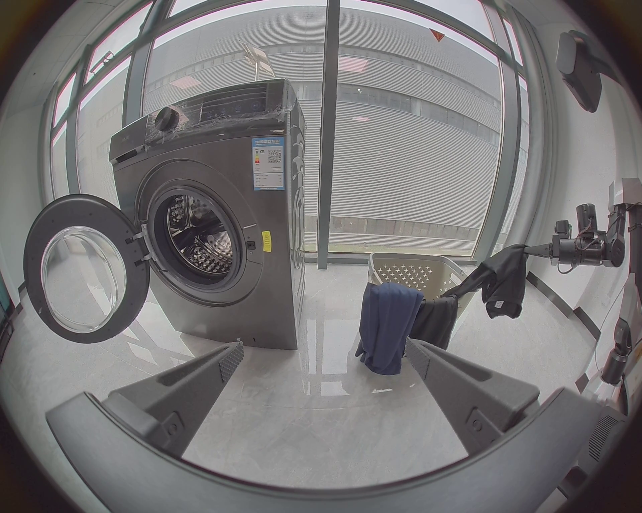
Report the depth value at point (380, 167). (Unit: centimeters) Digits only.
103.2
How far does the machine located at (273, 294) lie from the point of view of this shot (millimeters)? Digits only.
487
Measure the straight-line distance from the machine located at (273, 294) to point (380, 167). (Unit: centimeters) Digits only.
103.2
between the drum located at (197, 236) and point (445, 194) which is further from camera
point (445, 194)
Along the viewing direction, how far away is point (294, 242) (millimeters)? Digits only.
475
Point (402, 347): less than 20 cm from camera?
No
